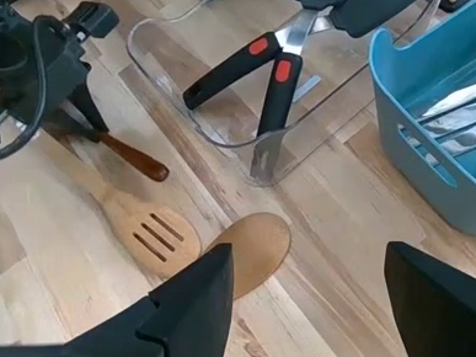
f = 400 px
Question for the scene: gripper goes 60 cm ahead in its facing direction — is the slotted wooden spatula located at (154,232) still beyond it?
no
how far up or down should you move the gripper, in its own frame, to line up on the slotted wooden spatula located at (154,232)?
down: 11.7 cm
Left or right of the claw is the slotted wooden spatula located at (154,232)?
left
